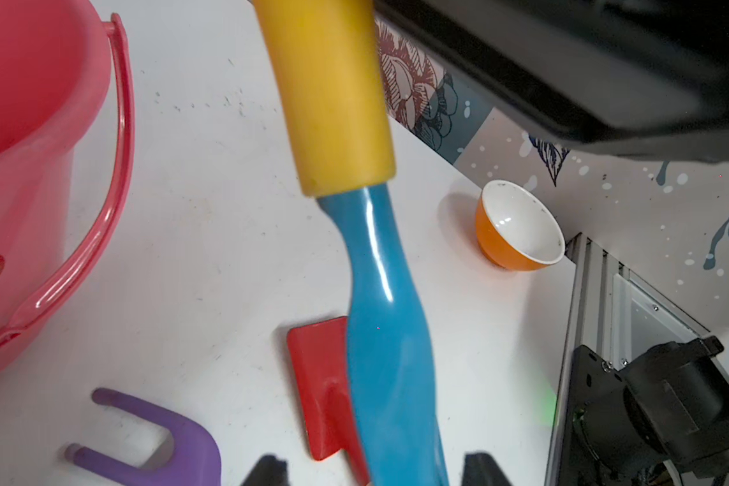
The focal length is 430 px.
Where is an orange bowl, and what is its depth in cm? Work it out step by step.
Position in the image: (515, 253)
Endpoints: (480, 195), (549, 264)
Span in pixels = √((549 - 480)² + (264 - 195)²) = 98 px
Actual span ≈ 11.1 cm
Depth = focal length · actual span / span in pixels = 430 · 11.1 / 98 = 48.7 cm
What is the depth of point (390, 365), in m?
0.08
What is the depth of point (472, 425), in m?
0.38
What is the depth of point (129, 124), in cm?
22.3
